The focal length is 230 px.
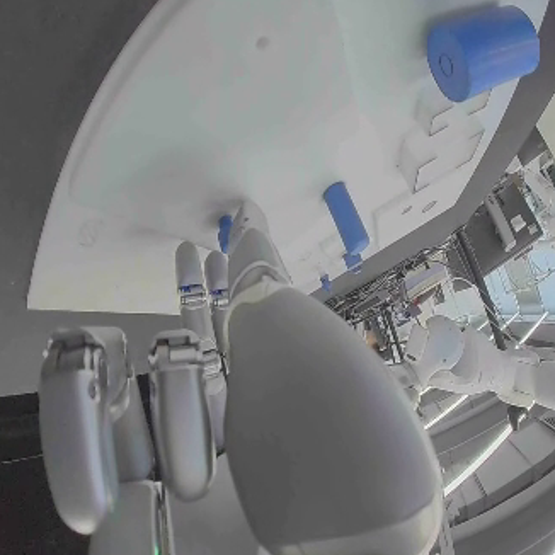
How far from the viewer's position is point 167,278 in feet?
0.564

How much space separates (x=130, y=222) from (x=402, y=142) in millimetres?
183

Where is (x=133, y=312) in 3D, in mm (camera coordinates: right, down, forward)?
(-136, 24, 191)

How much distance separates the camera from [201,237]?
143mm

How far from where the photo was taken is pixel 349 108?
0.102m

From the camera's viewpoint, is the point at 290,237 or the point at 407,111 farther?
the point at 290,237

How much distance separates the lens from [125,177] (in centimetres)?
8.6

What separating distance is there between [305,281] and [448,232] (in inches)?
19.22

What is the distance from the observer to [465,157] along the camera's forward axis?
15.1 cm

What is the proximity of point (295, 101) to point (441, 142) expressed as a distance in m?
0.120

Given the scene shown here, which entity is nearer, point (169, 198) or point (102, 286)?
point (169, 198)

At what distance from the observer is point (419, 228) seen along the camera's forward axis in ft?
1.225

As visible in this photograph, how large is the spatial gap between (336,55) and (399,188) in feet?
0.498

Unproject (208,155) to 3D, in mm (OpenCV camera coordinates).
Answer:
(-31, -45, 98)

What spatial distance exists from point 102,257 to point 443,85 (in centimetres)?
20.6

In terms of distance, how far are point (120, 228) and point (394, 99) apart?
16.3 centimetres

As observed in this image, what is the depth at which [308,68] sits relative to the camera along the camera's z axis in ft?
0.263

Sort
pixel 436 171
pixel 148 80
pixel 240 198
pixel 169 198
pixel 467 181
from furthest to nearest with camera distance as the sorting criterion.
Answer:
pixel 467 181 → pixel 436 171 → pixel 240 198 → pixel 169 198 → pixel 148 80

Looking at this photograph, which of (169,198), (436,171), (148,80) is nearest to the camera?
(148,80)

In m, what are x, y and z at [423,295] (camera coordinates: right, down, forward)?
(0.652, 0.052, 0.906)

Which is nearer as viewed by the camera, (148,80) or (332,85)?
(148,80)

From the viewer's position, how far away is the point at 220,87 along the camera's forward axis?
0.074 m

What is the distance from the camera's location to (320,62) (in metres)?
0.079
